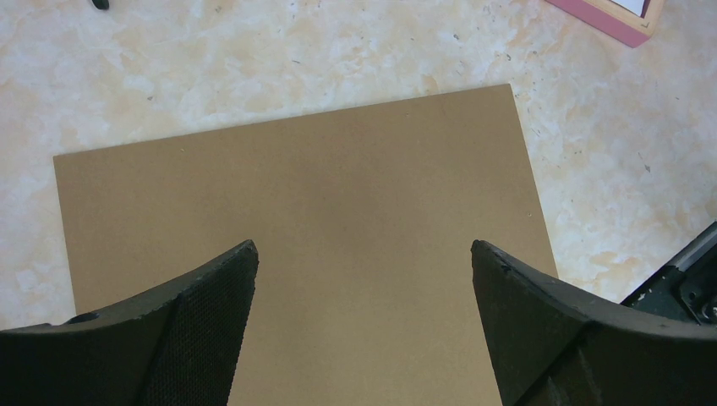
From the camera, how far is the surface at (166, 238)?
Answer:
It's 29.9 centimeters away.
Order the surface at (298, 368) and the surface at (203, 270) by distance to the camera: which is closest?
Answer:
The surface at (203, 270) is nearer.
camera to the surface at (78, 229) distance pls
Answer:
The camera is 29.1 centimeters from the surface at (78, 229).
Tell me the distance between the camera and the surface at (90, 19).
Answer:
Roughly 31.1 centimeters from the viewpoint.
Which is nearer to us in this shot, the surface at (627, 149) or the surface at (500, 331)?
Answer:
The surface at (500, 331) is closest.
